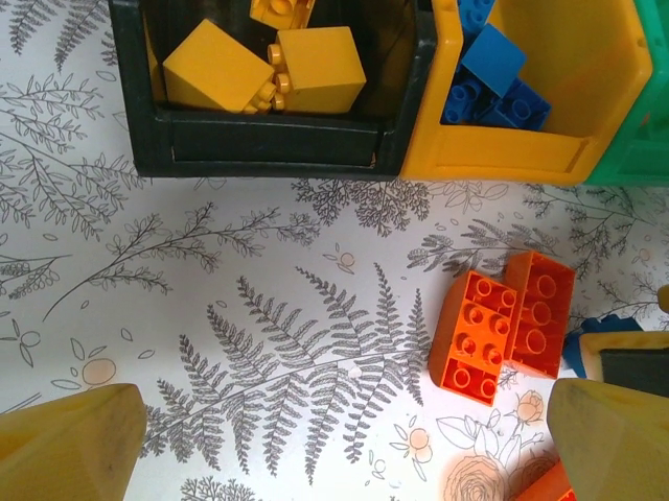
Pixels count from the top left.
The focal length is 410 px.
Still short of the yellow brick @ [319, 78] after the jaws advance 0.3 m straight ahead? No
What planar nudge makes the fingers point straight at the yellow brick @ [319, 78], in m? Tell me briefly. Translate 0.01 m left and 0.06 m up.
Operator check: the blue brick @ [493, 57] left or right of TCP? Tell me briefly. The blue brick @ [493, 57]? right.
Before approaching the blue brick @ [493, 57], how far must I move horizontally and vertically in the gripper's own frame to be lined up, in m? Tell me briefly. Go 0.09 m right and 0.07 m up.
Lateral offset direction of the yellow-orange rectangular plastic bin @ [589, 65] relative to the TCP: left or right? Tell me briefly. Confirmed: right.
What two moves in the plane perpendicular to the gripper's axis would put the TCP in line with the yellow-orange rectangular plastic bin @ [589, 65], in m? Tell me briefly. Go 0.14 m right and 0.07 m up.
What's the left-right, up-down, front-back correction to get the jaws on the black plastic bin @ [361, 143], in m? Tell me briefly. That's 0.01 m right, 0.03 m up and 0.12 m forward.
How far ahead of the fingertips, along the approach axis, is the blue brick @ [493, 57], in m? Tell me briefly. Roughly 0.19 m.
